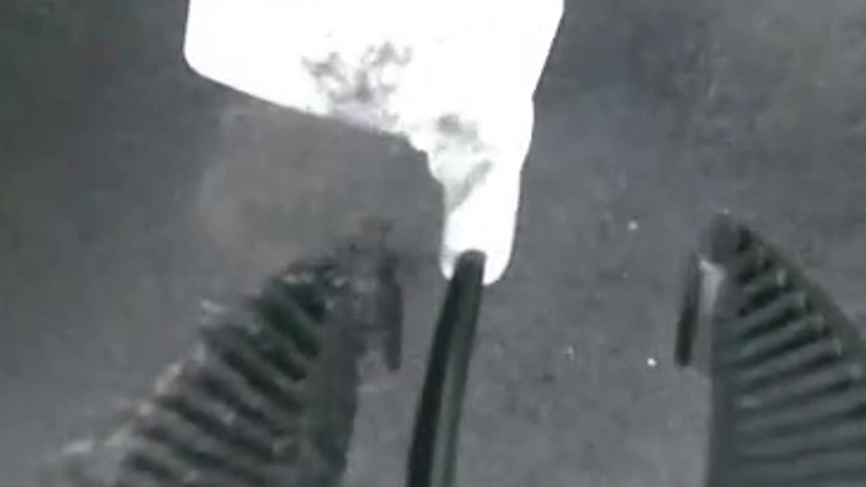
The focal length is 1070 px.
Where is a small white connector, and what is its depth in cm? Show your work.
Location: (371, 8)
Edges: (187, 23), (533, 109)
Apparent span = √((533 − 187)² + (109 − 23)²) = 357 px
Actual span ≈ 5.5 cm
Depth = focal length × actual span / apparent span = 1070 × 5.5 / 357 = 16.5 cm
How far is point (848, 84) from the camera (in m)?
0.167
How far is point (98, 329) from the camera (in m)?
0.202
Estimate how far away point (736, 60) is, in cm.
16.6
